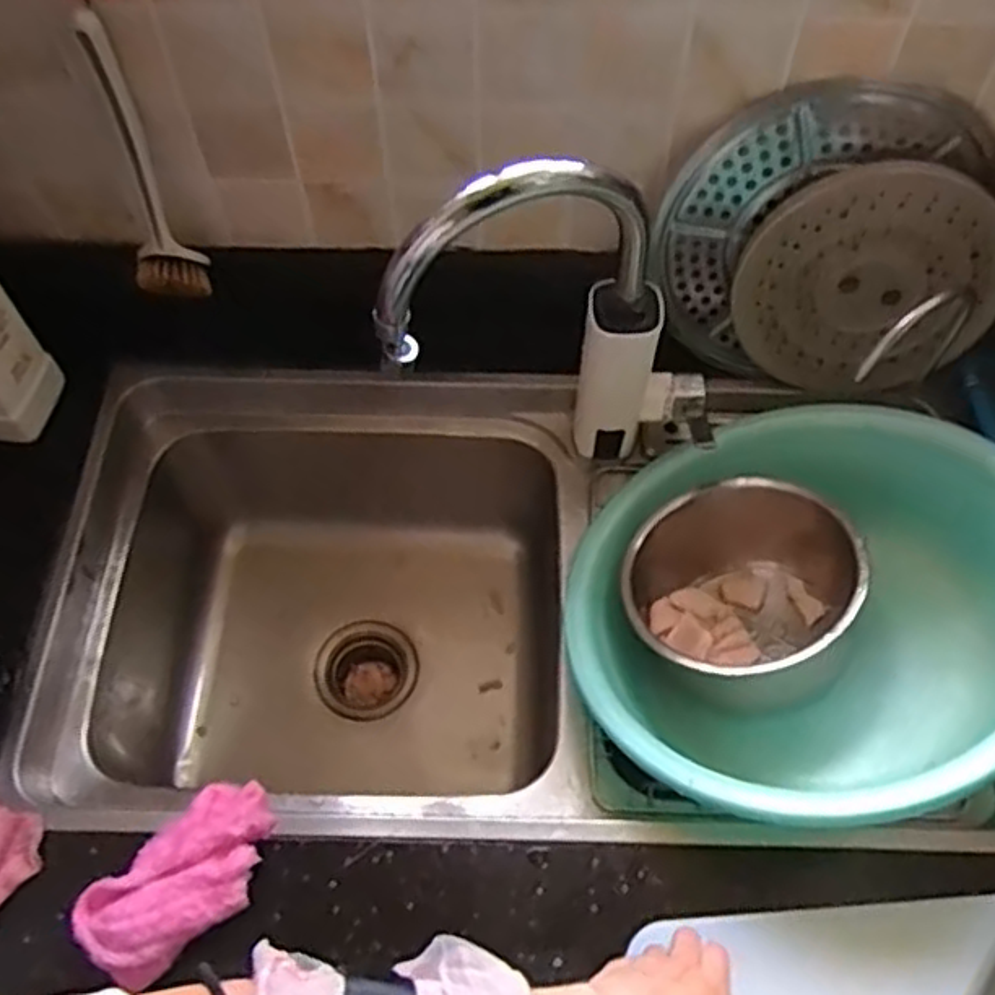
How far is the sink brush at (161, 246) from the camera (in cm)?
72.0
